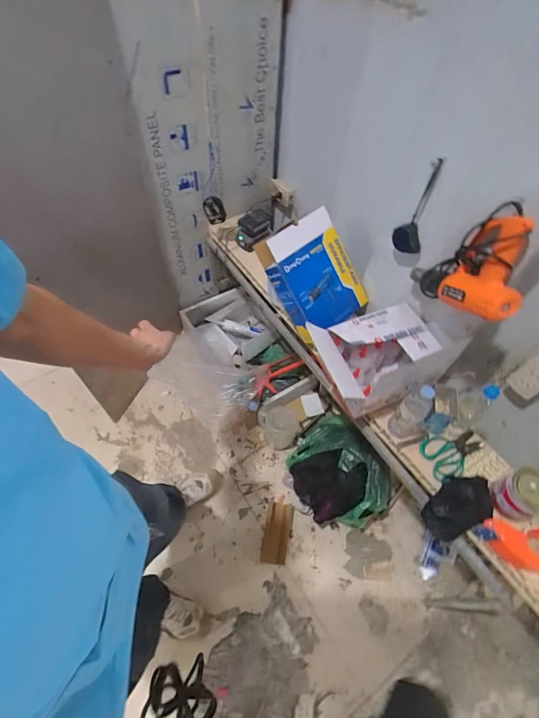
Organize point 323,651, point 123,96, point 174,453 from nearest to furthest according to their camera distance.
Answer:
point 123,96 → point 323,651 → point 174,453

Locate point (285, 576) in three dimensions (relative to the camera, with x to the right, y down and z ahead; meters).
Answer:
(0.053, 0.727, 1.191)

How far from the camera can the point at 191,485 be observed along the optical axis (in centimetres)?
126.7

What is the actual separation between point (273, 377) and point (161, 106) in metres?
0.987

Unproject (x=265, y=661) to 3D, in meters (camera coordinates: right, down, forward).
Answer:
(-0.012, 0.904, 1.066)

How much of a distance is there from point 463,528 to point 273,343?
1.027 m

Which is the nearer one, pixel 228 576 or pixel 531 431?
pixel 531 431

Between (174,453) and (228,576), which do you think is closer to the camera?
(228,576)

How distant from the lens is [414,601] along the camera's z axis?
3.820 ft

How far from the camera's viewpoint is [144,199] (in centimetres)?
122.7

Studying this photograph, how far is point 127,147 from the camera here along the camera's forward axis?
1.076 m

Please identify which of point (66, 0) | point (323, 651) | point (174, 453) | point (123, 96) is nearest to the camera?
point (66, 0)

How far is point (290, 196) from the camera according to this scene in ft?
4.586

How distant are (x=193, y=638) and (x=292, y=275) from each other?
3.726ft

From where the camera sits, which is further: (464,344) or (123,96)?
(123,96)

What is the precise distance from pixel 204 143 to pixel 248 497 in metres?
1.238

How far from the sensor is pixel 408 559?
1230 mm

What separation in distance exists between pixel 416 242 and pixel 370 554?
3.356 ft

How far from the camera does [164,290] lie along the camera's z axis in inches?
59.04

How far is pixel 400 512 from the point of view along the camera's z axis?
1320 mm

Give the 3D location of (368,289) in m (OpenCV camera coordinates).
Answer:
(0.322, -0.226, 1.163)

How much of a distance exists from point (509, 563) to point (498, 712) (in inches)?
23.75

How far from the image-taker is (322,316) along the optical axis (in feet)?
3.565
